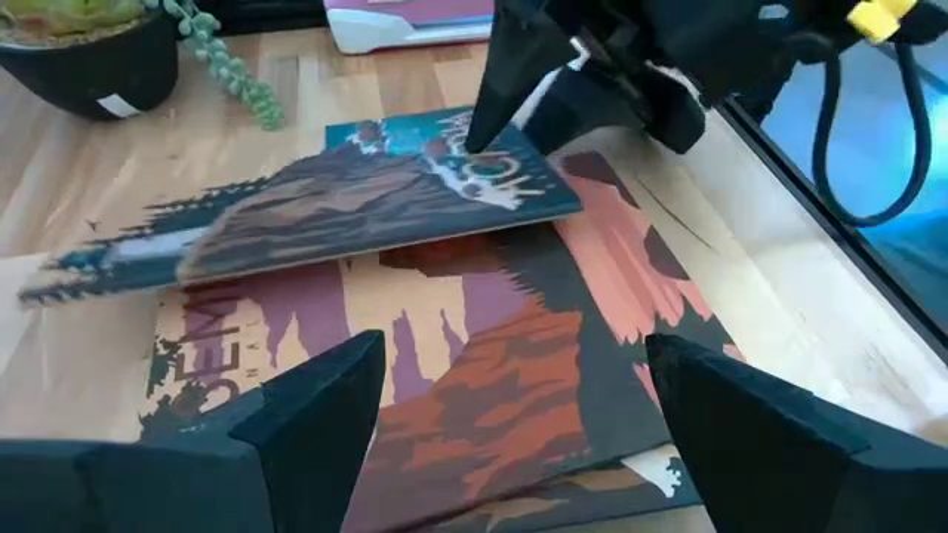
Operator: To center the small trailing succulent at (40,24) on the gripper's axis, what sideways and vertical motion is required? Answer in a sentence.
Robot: You'd move 26.4cm left and 9.6cm up.
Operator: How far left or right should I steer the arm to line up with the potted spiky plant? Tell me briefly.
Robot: For the potted spiky plant: 24.4cm left.
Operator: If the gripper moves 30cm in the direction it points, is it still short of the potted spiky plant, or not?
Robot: nope
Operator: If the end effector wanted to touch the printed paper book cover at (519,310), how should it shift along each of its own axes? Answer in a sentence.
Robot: Shift 0.9cm right, 4.3cm down and 11.9cm forward.
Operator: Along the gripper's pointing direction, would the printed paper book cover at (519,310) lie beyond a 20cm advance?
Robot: nope
